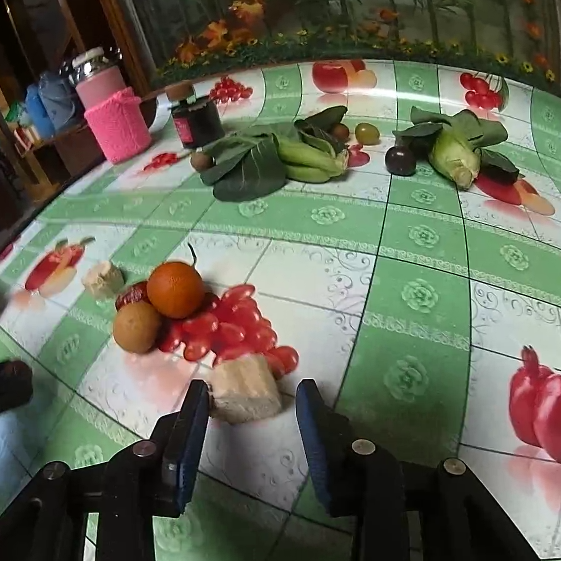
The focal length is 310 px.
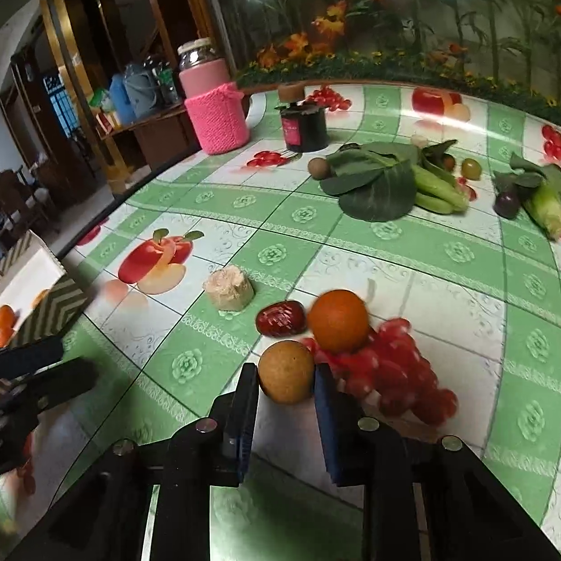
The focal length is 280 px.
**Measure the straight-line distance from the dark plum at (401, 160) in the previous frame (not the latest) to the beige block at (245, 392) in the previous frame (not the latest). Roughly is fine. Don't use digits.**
twenty-two centimetres

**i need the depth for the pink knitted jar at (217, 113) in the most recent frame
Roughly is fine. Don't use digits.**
thirty-one centimetres

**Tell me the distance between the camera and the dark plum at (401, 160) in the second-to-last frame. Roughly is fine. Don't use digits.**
twenty-one centimetres

